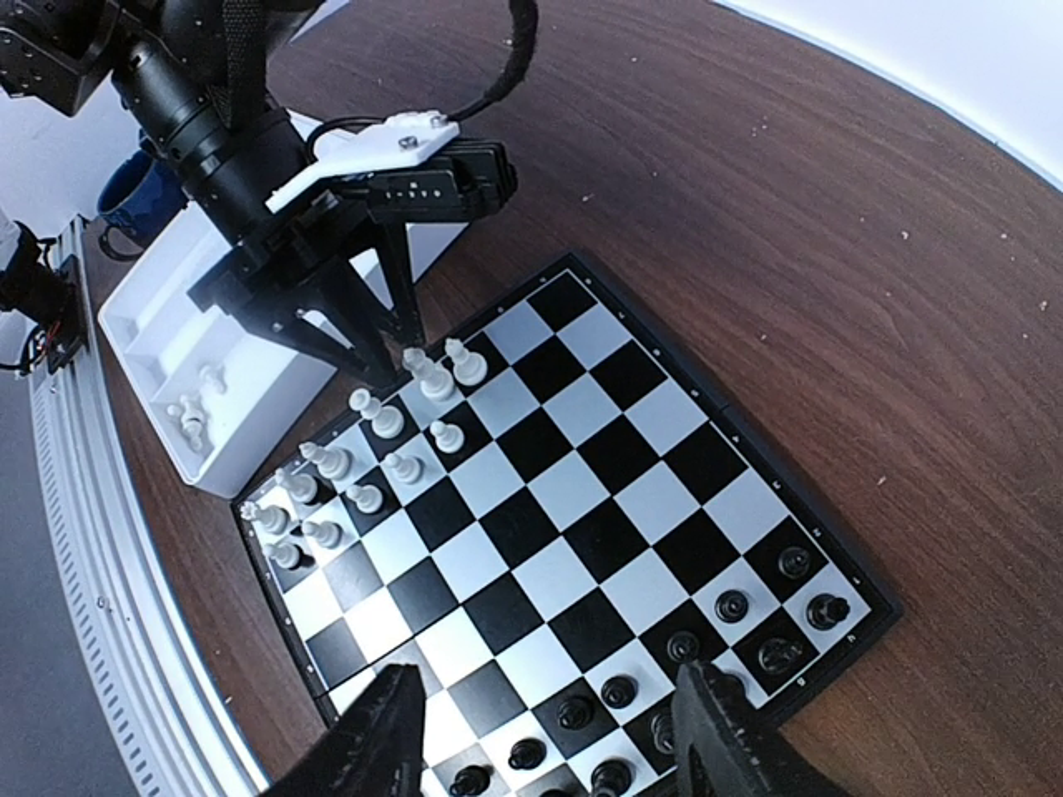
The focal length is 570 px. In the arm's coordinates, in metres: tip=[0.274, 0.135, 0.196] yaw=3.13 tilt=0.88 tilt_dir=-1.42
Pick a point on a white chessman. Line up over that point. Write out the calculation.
White chessman: at (334, 464)
Going straight down, the gripper lands at: (623, 665)
Error right in the image ≈ -0.158 m
Error up in the image ≈ 0.111 m
Image right, in the arm's axes = (cos(yaw), sin(yaw)) = (cos(3.13), sin(3.13)) = (-1.000, 0.012)
Image up, in the arm's axes = (-sin(yaw), cos(yaw)) = (-0.012, -1.000)
Move = error right × image right + error up × image up = -0.158 × (-1.000, 0.012) + 0.111 × (-0.012, -1.000) = (0.157, -0.113) m
New position = tip + move = (0.274, 0.135) + (0.157, -0.113) = (0.431, 0.022) m
Length of the move = √(0.157² + (-0.113)²) = 0.193 m
Already lined up (within 0.02 m)? 0.193 ≥ 0.02, so no
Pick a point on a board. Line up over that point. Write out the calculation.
Board: at (610, 497)
Going straight down, the gripper lands at: (623, 665)
Error right in the image ≈ -0.002 m
Error up in the image ≈ 0.084 m
Image right, in the arm's axes = (cos(yaw), sin(yaw)) = (cos(3.13), sin(3.13)) = (-1.000, 0.012)
Image up, in the arm's axes = (-sin(yaw), cos(yaw)) = (-0.012, -1.000)
Move = error right × image right + error up × image up = -0.002 × (-1.000, 0.012) + 0.084 × (-0.012, -1.000) = (0.001, -0.084) m
New position = tip + move = (0.274, 0.135) + (0.001, -0.084) = (0.275, 0.051) m
Length of the move = √(0.001² + (-0.084)²) = 0.084 m
Already lined up (within 0.02 m)? 0.084 ≥ 0.02, so no
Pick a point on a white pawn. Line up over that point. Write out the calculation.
White pawn: at (386, 419)
Going straight down, the gripper lands at: (623, 665)
Error right in the image ≈ -0.127 m
Error up in the image ≈ 0.137 m
Image right, in the arm's axes = (cos(yaw), sin(yaw)) = (cos(3.13), sin(3.13)) = (-1.000, 0.012)
Image up, in the arm's axes = (-sin(yaw), cos(yaw)) = (-0.012, -1.000)
Move = error right × image right + error up × image up = -0.127 × (-1.000, 0.012) + 0.137 × (-0.012, -1.000) = (0.125, -0.139) m
New position = tip + move = (0.274, 0.135) + (0.125, -0.139) = (0.399, -0.004) m
Length of the move = √(0.125² + (-0.139)²) = 0.187 m
Already lined up (within 0.02 m)? 0.187 ≥ 0.02, so no
